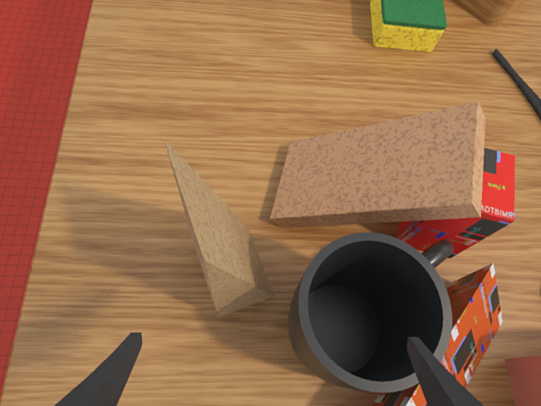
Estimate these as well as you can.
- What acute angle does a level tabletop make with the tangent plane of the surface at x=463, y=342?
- 51 degrees
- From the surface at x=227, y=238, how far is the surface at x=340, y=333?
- 122mm
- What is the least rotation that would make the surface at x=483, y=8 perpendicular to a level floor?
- 0 degrees
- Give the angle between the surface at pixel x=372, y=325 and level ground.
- 0 degrees
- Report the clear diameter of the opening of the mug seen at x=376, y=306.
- 70mm
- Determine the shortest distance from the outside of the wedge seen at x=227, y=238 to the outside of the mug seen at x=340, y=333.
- 16mm
